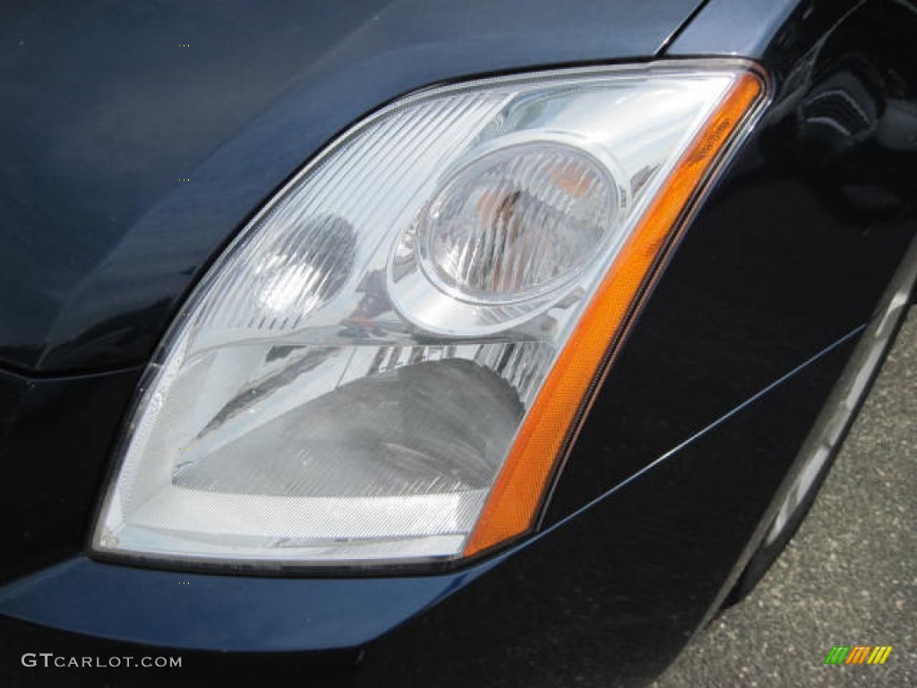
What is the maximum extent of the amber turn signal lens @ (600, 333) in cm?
Roughly 34 cm.
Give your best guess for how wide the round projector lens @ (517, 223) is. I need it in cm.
About 13 cm across.
